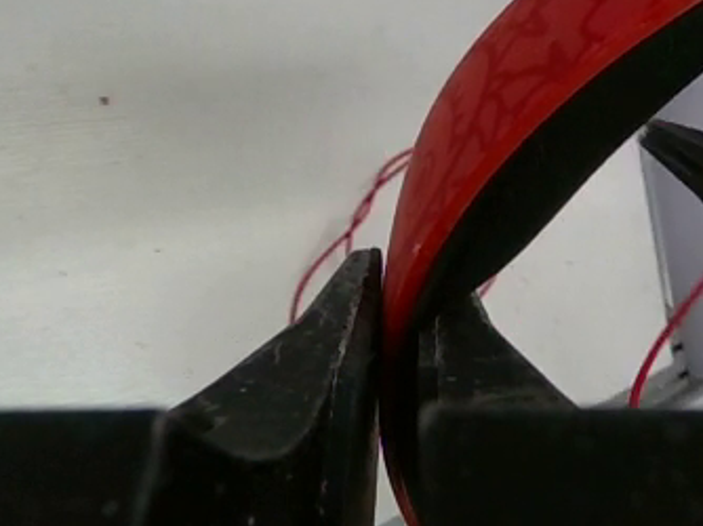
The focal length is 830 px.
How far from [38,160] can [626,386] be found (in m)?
0.556

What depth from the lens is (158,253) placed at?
0.467 m

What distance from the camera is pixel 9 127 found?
418 mm

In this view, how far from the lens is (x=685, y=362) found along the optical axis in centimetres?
86.4

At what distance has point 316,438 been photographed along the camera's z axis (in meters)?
0.072

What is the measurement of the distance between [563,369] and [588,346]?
4.5cm

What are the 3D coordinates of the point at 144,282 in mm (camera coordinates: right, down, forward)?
(-110, 10, 461)

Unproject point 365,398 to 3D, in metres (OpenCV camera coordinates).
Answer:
(0.002, 0.016, 0.103)

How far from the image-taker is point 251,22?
51.0 centimetres

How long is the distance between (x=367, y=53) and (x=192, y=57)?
0.138m

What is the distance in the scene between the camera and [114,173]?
0.452m

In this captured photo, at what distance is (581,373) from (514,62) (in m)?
0.656

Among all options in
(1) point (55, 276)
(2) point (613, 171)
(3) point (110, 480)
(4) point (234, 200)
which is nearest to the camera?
(3) point (110, 480)

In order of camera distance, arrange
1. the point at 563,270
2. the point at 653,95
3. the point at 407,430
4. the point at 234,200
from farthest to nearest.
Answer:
the point at 563,270 > the point at 234,200 > the point at 407,430 > the point at 653,95

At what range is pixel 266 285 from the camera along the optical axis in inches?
20.11

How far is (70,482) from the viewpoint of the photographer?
0.035m

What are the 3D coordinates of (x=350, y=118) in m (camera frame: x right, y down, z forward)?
(0.000, -0.098, 0.558)

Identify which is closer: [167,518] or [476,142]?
[167,518]

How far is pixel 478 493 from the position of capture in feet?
0.108

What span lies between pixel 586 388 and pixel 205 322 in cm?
38.0

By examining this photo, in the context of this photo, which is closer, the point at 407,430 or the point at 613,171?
the point at 407,430

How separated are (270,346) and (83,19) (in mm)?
390
